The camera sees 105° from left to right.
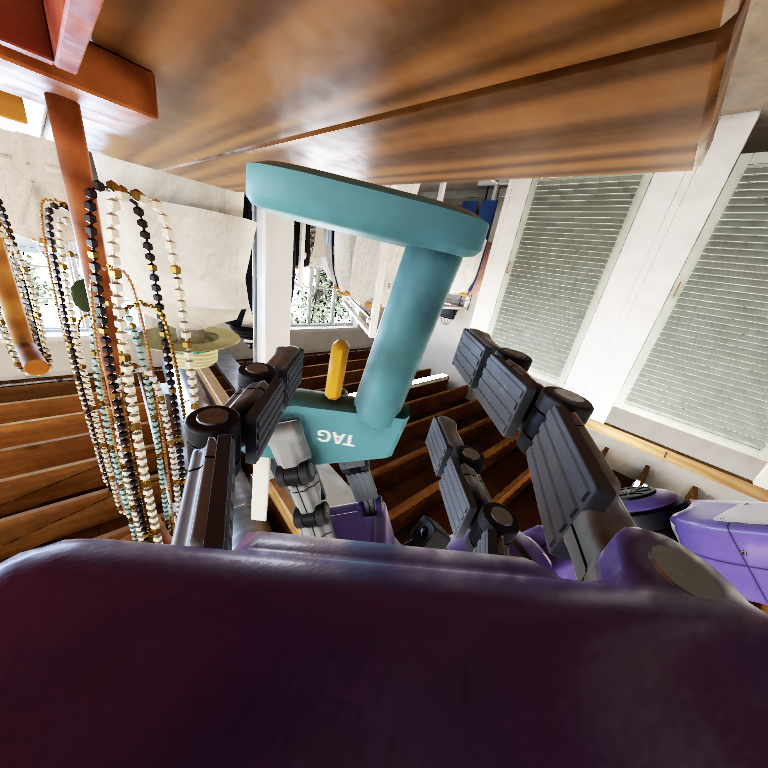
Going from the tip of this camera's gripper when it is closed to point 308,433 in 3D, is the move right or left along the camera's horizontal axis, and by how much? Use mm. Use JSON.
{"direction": "left", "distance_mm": 45}

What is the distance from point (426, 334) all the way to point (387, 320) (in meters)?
0.023

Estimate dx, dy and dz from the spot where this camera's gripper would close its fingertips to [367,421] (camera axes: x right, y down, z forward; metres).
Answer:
(-0.006, 0.019, 0.038)

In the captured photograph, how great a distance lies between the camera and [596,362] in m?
2.573

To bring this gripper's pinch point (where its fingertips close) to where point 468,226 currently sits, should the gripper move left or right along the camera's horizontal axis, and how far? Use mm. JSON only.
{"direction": "right", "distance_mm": 41}

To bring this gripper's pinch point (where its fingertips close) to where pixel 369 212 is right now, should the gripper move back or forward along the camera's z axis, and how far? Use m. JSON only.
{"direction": "back", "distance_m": 0.024}

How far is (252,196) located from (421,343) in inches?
4.15

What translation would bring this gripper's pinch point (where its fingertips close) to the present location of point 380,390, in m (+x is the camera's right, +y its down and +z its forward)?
(0.002, -0.001, 0.030)

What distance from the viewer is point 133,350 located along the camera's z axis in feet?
11.208

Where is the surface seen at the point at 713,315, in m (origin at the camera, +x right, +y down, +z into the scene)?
(2.280, -0.474, 2.038)

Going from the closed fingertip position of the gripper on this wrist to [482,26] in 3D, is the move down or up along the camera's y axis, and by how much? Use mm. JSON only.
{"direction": "up", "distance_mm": 191}

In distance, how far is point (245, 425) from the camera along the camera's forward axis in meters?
0.095

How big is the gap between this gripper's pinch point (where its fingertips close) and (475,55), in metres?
0.210

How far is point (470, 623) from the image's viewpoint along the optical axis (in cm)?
2.7

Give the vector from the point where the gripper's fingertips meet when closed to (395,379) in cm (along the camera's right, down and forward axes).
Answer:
(1.1, -0.7, 2.7)

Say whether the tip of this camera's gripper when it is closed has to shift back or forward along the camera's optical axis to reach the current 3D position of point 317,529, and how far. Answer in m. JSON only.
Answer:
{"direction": "forward", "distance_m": 0.053}

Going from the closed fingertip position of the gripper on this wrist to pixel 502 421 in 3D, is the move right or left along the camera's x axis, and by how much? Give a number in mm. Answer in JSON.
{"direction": "right", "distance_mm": 46}

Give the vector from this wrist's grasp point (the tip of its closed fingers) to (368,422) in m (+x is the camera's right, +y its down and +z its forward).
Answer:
(-0.005, 0.020, 0.038)

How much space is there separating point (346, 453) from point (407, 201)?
0.149m

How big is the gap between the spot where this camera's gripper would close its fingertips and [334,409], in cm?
5.0
